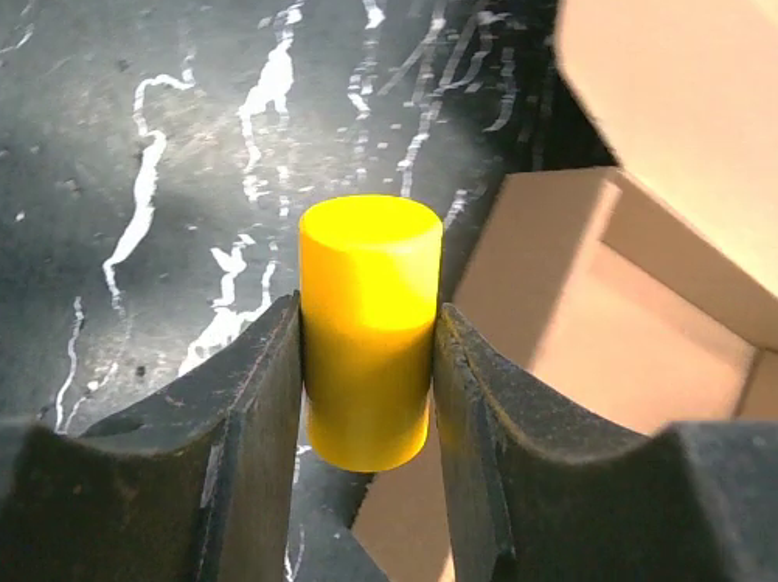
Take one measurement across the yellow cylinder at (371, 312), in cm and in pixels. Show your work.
True span: about 6.2 cm
Opposite edges: (371, 196), (371, 471)
Apparent span = 471 - 196 = 275 px
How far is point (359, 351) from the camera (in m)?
0.125
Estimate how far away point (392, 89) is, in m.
0.257
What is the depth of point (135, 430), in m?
0.070
